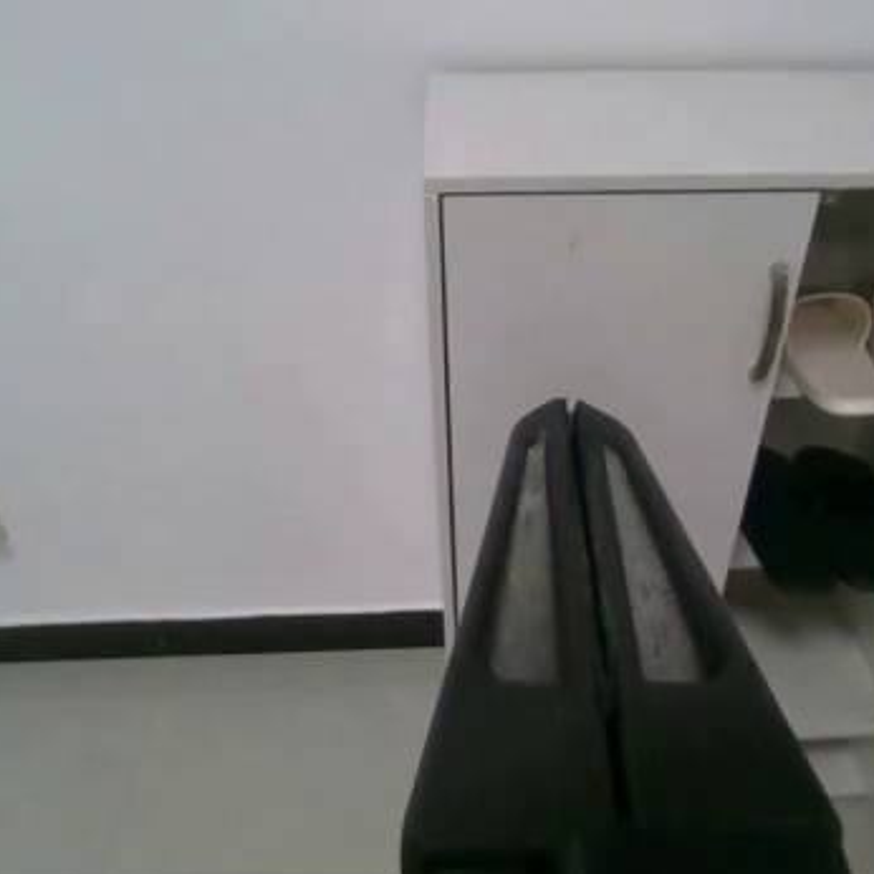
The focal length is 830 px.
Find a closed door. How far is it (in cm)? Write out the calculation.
Position in the image: (620, 380)
Edge pixels: (447, 401), (770, 398)
Span in the image = sqrt((770 - 447)^2 + (401 - 398)^2) = 323 px
Real span ≈ 22.9 cm
Depth = focal length * real span / span in the image = 830 * 22.9 / 323 = 58.8 cm
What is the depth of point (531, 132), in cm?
53.8
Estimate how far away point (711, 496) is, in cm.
65.1
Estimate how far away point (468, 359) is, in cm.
54.7
